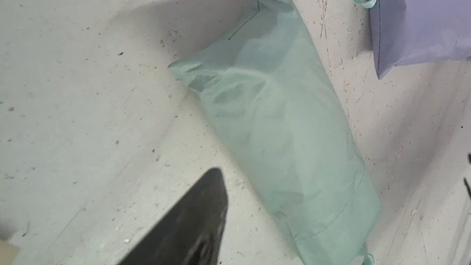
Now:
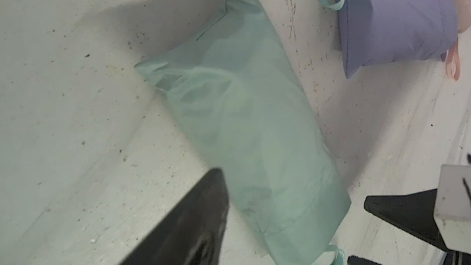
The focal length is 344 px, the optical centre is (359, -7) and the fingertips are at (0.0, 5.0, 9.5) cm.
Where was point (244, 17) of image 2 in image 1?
[277, 15]
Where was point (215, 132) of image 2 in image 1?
[248, 134]
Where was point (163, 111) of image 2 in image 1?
[195, 111]
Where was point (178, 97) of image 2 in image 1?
[211, 98]
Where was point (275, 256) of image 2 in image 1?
[306, 260]
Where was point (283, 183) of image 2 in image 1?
[315, 187]
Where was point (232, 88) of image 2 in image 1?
[266, 90]
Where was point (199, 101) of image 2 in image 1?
[232, 103]
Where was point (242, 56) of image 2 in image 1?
[275, 57]
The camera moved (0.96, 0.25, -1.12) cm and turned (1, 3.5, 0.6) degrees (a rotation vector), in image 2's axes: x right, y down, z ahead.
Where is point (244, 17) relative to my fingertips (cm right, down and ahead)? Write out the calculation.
Same point in image 1: (277, 15)
Lens distortion: small
With the camera's turn undone = (277, 15) rotated by (-1, -3.5, -0.6) degrees = (255, 22)
Disparity in x = 255 - 244 = 11 px
Pixels from centre = 255 - 359 = -104 px
Depth = (focal length × move right - pixels from centre × move ahead) / disparity = (344 × 0.96 - (-104) × (-1.12)) / 11 = (330.24 - 116.48) / 11 = 213.76 / 11 = 19.4 cm
Right of the camera = (x - centre x) × depth / focal length = (244 - 359) × 19.4 / 344 = -6.5 cm
Down from the camera = (y - centre y) × depth / focal length = (17 - (-7)) × 19.4 / 344 = 1.4 cm
Offset = (right, down, depth) - fingertips = (-6.5, 1.4, 19.4) - (0.0, 5.0, 9.5) = (-6.5, -3.6, 9.9) cm
Is that point where the fingertips would close? no
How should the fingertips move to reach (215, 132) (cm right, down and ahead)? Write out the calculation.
Same point in image 1: (248, 134)
Lens distortion: small
With the camera's turn undone = (248, 134) rotated by (-1, -3.5, -0.6) degrees = (225, 146)
Disparity in y = 146 - 132 = 14 px
Pixels from centre = 146 - (-7) = 153 px
Depth = (focal length × move down - pixels from centre × move ahead) / disparity = (344 × 0.25 - 153 × (-1.12)) / 14 = (86 - (-171.36)) / 14 = 257.36 / 14 = 18.4 cm
Right of the camera ≈ -7.7 cm
Down from the camera ≈ 7.0 cm
Offset = (right, down, depth) - fingertips = (-7.7, 7.0, 18.4) - (0.0, 5.0, 9.5) = (-7.7, 2.0, 8.9) cm
Is that point where the fingertips would close? no
